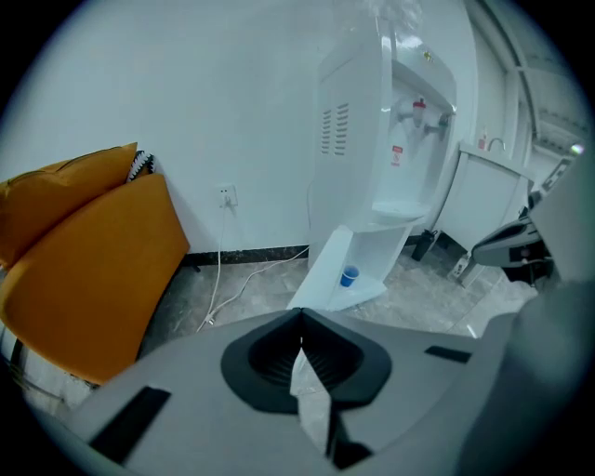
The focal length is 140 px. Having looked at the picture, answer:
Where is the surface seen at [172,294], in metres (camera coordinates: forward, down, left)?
(0.529, 0.281, 0.618)

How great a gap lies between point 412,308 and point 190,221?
1.118 m

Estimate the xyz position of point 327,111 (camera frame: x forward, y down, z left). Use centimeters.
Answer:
(30.8, -35.4, -8.5)

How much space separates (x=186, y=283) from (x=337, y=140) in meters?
0.876

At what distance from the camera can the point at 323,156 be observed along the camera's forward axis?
0.383 m

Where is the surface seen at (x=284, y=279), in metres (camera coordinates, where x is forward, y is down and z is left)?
(0.667, 0.205, 0.061)

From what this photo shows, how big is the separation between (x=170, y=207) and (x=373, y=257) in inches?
35.48

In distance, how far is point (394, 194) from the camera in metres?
0.296

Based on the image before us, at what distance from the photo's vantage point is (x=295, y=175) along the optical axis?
20.54 inches

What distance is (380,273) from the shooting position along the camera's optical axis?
54.7cm

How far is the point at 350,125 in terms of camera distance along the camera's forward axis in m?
0.238

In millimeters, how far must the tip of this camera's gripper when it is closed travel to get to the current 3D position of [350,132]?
322

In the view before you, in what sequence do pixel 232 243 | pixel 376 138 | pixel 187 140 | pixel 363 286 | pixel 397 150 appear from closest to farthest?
1. pixel 376 138
2. pixel 397 150
3. pixel 187 140
4. pixel 363 286
5. pixel 232 243

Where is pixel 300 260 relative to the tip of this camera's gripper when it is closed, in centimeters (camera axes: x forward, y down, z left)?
(66.7, 7.7, -1.1)

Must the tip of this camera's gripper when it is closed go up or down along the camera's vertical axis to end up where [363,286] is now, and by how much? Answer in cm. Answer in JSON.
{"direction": "down", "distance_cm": 16.0}

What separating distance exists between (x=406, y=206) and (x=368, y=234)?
0.266 meters

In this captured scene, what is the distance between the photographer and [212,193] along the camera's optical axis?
1.661 ft

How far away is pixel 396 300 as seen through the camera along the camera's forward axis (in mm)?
552

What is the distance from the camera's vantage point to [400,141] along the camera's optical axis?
0.223 meters

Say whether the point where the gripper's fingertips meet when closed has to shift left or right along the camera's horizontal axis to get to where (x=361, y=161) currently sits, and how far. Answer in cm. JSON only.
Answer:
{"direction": "right", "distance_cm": 11.6}

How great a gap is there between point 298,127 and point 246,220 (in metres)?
0.429

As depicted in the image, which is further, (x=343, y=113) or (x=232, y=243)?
(x=232, y=243)

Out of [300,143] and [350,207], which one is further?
[300,143]

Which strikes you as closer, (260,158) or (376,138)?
(376,138)

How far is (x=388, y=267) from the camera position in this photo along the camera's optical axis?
20.35 inches

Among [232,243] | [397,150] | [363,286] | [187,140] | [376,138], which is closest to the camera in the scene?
[376,138]

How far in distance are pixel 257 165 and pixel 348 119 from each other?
1.159 ft
